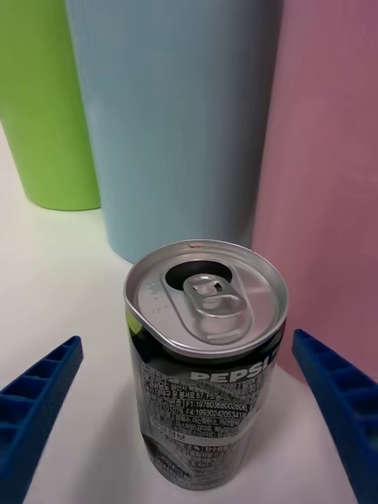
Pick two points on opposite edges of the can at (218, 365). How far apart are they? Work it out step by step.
Real span ≈ 4.6 cm
Edge pixels: (133, 365), (273, 365)
Span in the image = 273 - 133 = 140 px
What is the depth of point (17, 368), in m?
0.189
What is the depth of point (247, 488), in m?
0.141
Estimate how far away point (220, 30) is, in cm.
16.3
